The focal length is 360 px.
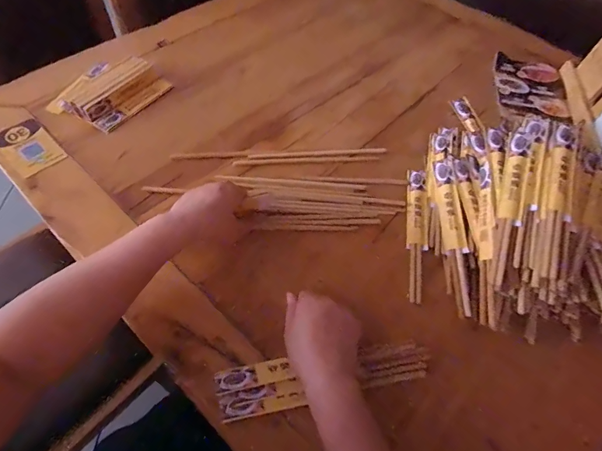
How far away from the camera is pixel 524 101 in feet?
2.600

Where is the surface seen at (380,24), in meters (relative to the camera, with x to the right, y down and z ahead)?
(0.199, -0.509, 0.929)

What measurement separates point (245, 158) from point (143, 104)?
224 mm

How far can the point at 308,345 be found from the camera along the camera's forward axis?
0.398m

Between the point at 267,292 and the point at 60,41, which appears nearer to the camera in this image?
the point at 267,292

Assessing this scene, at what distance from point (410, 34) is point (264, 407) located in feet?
2.981

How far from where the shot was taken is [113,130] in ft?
1.986

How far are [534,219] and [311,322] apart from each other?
0.310 meters

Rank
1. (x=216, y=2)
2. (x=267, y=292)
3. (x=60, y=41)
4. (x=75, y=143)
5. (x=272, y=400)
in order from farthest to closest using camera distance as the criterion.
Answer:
1. (x=60, y=41)
2. (x=216, y=2)
3. (x=75, y=143)
4. (x=267, y=292)
5. (x=272, y=400)

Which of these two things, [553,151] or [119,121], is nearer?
[553,151]

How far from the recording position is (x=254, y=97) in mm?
704

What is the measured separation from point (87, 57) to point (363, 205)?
24.63 inches

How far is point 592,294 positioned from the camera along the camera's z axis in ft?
1.546

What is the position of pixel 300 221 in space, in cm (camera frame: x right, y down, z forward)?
(-0.2, -0.5, 54.0)

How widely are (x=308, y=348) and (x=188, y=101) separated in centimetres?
50.5

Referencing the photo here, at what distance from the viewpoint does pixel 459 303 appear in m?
0.484

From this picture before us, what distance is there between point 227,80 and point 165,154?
236 mm

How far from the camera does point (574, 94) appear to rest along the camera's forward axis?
31.95 inches

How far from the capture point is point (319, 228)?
0.543 m

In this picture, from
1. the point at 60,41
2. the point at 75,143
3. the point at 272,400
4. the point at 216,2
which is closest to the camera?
the point at 272,400

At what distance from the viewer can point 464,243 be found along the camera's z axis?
514mm

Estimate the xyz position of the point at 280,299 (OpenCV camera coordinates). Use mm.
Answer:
(-28, 101, 486)

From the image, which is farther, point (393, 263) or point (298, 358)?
point (393, 263)
